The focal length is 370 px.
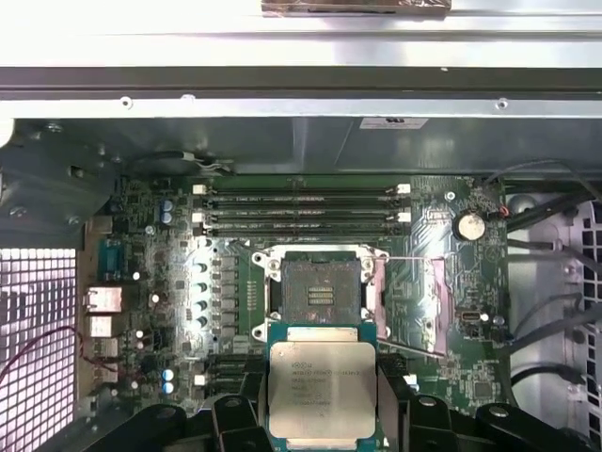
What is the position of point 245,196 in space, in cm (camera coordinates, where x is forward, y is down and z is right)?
(28.3, -2.6, -4.2)

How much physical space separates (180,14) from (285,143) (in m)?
0.197

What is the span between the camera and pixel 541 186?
300 millimetres

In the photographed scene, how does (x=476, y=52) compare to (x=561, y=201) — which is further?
(x=476, y=52)

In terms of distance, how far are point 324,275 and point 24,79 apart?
207 millimetres

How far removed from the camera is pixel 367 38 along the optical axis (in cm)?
31.3

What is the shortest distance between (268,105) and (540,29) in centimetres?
30.7

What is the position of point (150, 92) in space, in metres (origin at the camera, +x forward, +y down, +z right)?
(0.135, -0.050, -0.055)

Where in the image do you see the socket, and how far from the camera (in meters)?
(322, 291), 0.279 meters

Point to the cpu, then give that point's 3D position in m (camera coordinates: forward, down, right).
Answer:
(322, 390), at (0.144, 0.062, 0.008)

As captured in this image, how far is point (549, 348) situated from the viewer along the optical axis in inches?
11.57

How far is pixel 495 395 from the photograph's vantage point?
279 mm

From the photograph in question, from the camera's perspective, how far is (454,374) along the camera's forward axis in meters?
0.279

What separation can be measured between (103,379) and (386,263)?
0.724 feet

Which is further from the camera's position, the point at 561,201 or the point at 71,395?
the point at 561,201

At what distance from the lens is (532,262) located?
11.71 inches

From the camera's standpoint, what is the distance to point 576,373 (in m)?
0.288

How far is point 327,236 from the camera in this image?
0.925 feet
